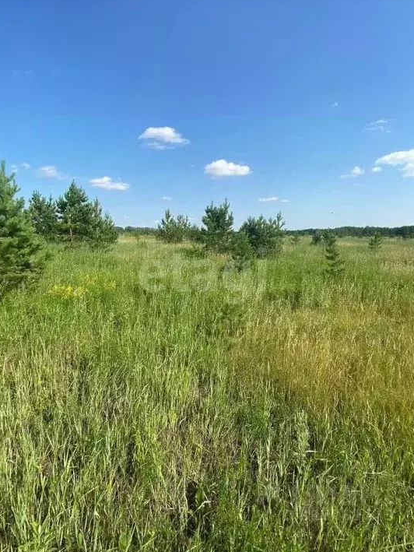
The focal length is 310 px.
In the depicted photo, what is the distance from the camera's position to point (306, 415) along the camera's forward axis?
219cm

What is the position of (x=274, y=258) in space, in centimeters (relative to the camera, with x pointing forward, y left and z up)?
(1506, -328, 87)

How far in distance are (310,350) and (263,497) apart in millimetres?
1825

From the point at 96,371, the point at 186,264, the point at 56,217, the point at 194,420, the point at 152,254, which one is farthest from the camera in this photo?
the point at 56,217

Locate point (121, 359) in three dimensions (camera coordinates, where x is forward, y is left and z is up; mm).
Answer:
(3080, 857, -838)

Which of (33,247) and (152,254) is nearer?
(33,247)

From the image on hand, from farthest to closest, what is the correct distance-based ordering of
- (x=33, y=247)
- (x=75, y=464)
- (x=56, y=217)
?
(x=56, y=217)
(x=33, y=247)
(x=75, y=464)

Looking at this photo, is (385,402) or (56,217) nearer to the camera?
(385,402)

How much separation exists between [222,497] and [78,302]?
4.23 metres

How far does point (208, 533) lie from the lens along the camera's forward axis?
1458mm

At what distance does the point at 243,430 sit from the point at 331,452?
571mm

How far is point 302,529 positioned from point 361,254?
683 inches

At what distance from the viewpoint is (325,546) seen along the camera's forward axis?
1414 millimetres

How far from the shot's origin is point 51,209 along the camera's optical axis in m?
21.3

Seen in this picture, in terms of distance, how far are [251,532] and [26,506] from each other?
105 cm

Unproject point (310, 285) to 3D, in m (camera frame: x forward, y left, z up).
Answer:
(6.41, -2.16, -0.20)

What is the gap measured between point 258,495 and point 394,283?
6.99 m

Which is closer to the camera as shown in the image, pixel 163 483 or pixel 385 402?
pixel 163 483

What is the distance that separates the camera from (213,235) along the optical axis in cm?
1582

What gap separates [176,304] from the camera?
5.25m

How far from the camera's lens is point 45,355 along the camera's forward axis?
3038mm

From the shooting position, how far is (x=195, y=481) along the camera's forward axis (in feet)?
5.79

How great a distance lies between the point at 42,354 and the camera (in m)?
3.24
